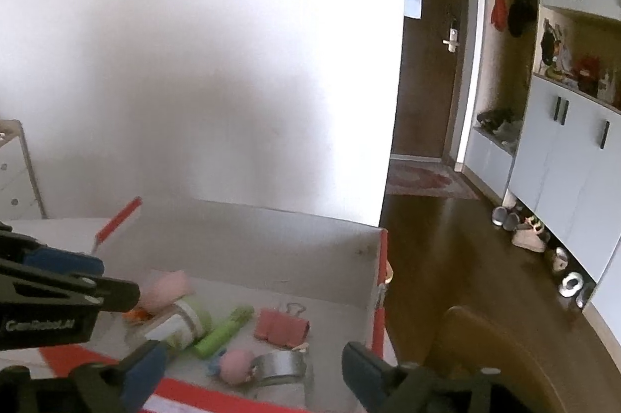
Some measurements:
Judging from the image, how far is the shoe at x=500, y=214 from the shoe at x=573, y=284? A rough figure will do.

I'd say 0.69 m.

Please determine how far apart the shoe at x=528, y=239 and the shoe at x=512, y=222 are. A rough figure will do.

It comes to 0.20 m.

